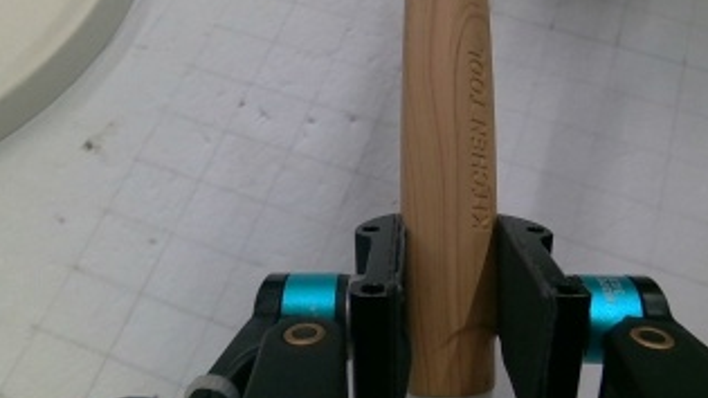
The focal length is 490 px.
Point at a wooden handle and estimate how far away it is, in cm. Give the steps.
Location: (446, 48)
Edge pixels: (403, 190), (495, 190)
Span in pixels = 495 - 403 = 92 px
Real span ≈ 1.7 cm
Depth = focal length · real span / span in pixels = 490 · 1.7 / 92 = 9.1 cm
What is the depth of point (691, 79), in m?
0.171
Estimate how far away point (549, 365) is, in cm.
7.1
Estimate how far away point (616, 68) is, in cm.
17.3
